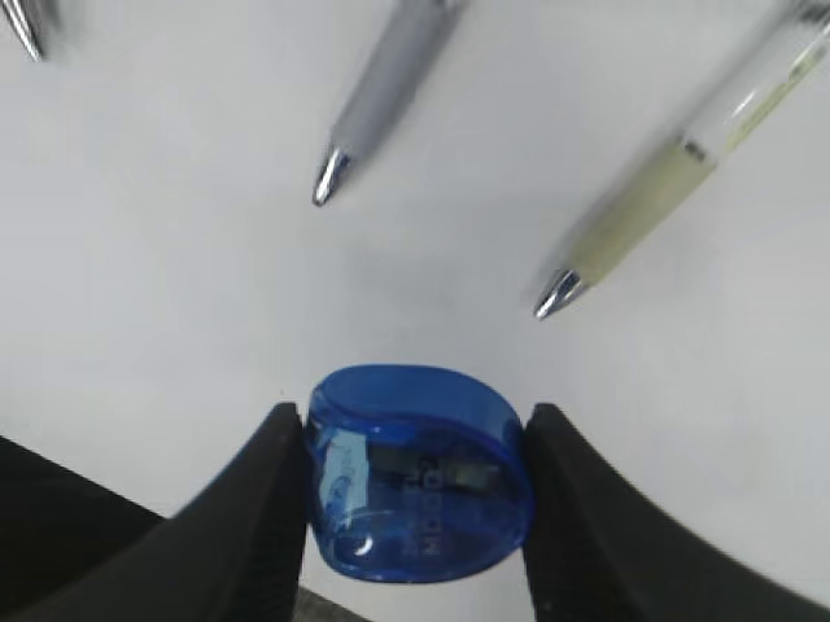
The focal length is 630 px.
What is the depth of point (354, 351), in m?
0.188
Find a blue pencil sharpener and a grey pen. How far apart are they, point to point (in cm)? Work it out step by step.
Blue pencil sharpener: at (419, 469), depth ≈ 10.4 cm
Grey pen: at (376, 96), depth ≈ 14.9 cm
Difference in the image plane ≈ 7.5 cm
Depth difference = 14.9 - 10.4 = 4.5 cm
Distance = √(difference in the image plane² + depth difference²) = √(7.5² + 4.5²) = 8.7 cm
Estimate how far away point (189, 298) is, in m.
0.184
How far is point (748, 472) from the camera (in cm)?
20.0
